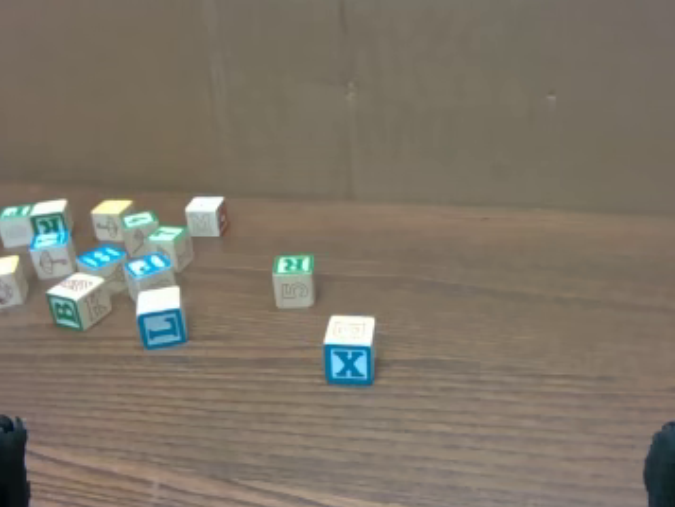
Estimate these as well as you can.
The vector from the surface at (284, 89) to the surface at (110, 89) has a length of 0.209 m.
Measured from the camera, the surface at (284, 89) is 0.619 m away.
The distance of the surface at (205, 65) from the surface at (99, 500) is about 0.446 m.
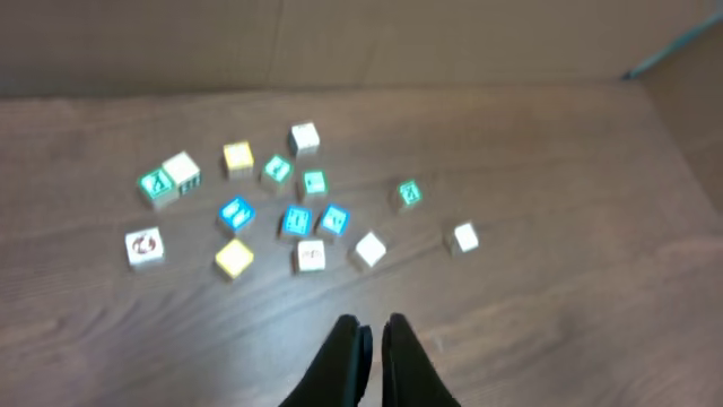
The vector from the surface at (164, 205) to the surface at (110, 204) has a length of 0.055 m.
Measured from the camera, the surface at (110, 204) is 0.404 m away.
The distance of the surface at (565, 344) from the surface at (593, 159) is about 0.372 m.
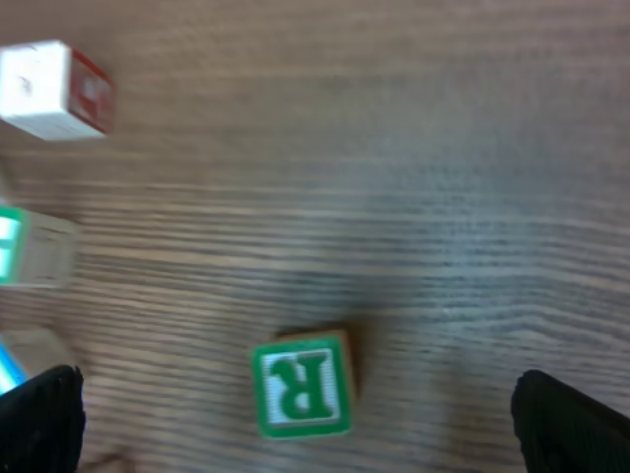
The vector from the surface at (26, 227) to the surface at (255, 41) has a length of 0.122 m.
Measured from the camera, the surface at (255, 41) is 0.190 m away.
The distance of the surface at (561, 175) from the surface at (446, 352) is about 0.080 m.
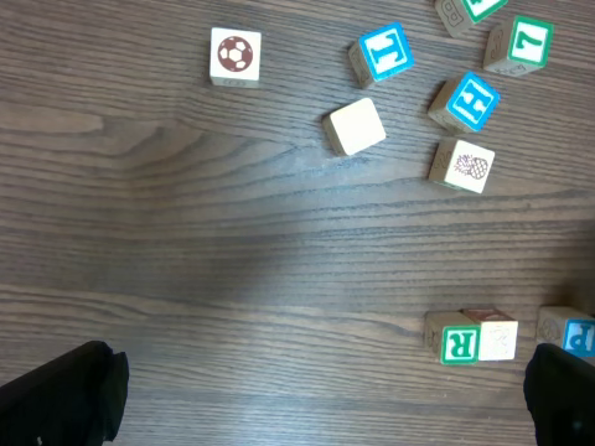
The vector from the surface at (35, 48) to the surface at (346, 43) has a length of 0.208 m.
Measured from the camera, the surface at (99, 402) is 0.093 m away.
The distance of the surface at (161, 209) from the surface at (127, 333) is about 0.095 m.
